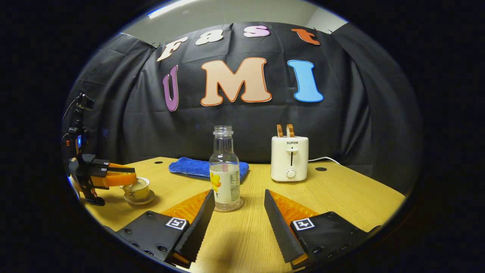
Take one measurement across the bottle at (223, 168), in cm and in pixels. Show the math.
Real size ≈ 5.4 cm
Opposite edges: (209, 170), (238, 167)
Size in pixels = √((238 - 209)² + (170 - 167)²) = 29 px
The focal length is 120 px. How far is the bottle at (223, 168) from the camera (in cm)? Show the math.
Distance from the camera = focal length × real size / size in pixels = 120 × 5.4 / 29 = 22.3 cm
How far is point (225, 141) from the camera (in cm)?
22.1
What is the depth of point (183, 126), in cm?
66.2
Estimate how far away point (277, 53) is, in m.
0.501
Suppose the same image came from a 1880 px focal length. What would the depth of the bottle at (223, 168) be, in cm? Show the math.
Distance from the camera = focal length × real size / size in pixels = 1880 × 5.4 / 29 = 350.1 cm
